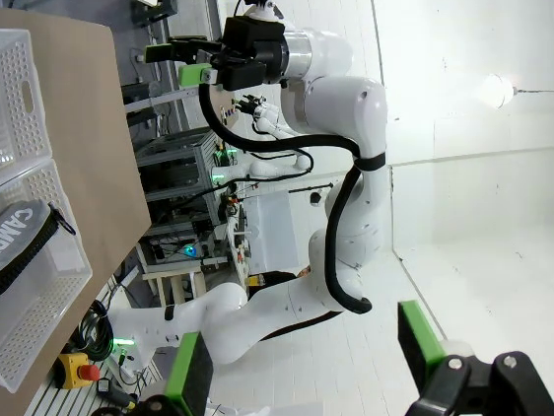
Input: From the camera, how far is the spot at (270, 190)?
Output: 2.73 meters
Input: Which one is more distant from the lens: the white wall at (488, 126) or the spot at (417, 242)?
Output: the spot at (417, 242)
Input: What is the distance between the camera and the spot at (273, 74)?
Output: 0.47 meters
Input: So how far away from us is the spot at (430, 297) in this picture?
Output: 3.78 meters
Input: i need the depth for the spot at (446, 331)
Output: 3.23 meters
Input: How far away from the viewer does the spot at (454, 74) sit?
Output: 3.69 meters
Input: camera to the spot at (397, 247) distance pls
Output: 4.69 meters
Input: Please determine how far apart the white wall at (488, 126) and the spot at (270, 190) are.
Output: 3.13 meters
